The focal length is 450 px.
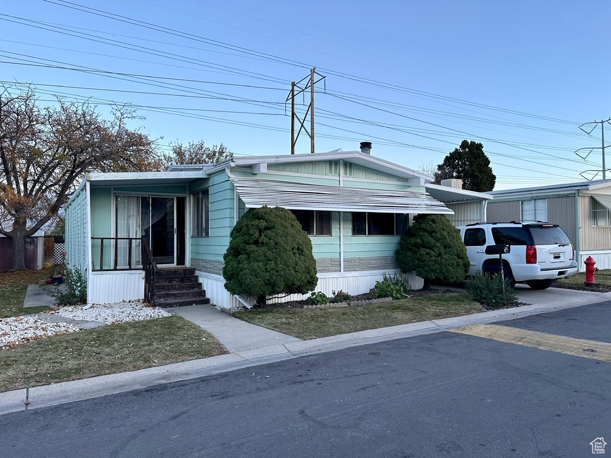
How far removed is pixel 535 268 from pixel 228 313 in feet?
24.7

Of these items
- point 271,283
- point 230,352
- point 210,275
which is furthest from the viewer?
point 210,275

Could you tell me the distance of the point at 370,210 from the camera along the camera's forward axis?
36.5 feet

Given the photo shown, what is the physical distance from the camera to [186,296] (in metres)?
11.1

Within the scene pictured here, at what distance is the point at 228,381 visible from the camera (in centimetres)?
557

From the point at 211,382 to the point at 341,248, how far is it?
6776 millimetres

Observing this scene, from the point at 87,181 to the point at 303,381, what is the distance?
772 centimetres

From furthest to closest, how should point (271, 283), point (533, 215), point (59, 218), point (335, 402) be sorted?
point (59, 218)
point (533, 215)
point (271, 283)
point (335, 402)

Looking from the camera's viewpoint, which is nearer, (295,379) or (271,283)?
(295,379)

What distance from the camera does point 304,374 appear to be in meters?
5.76

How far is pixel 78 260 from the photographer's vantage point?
14102 millimetres

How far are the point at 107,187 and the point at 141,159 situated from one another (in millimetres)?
11610

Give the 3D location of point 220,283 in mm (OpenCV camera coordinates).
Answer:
(-1994, 1279, 10602)

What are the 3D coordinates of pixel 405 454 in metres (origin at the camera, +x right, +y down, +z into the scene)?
(0.78, 1.77, 3.55)

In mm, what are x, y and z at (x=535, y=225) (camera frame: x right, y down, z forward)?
(5844, -91, 11492)

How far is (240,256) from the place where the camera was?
30.7 ft

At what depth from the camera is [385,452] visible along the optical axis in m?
3.58

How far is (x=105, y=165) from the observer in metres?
21.9

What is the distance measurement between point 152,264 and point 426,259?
6911 mm

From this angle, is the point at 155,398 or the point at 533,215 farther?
the point at 533,215

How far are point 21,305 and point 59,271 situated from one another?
803 centimetres

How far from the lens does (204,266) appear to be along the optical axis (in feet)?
38.2
